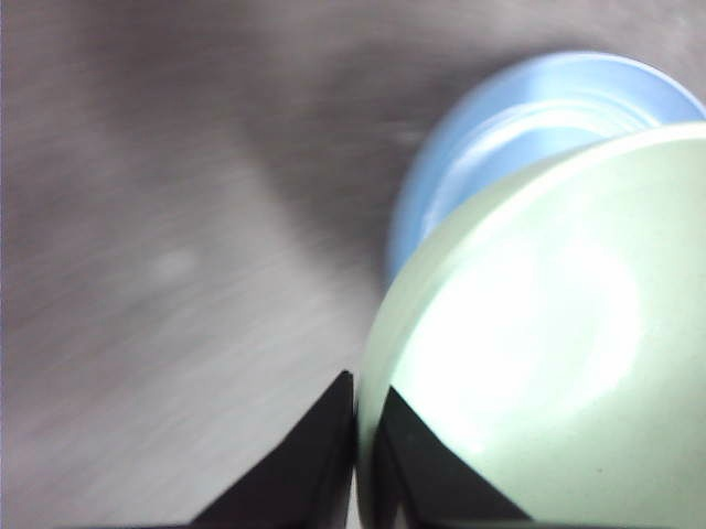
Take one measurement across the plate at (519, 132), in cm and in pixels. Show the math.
Real size ≈ 14.1 cm
Edge pixels: (398, 200), (654, 69)
Size in the image = √((654 - 398)² + (200 - 69)²) = 288 px
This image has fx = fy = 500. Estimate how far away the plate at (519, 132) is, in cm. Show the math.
Depth = focal length · real size / size in the image = 500 · 14.1 / 288 = 24.5 cm
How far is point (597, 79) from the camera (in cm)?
24.4
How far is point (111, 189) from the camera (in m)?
0.216
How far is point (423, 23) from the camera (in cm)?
24.1
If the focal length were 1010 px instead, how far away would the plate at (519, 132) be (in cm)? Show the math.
Depth = focal length · real size / size in the image = 1010 · 14.1 / 288 = 49.4 cm
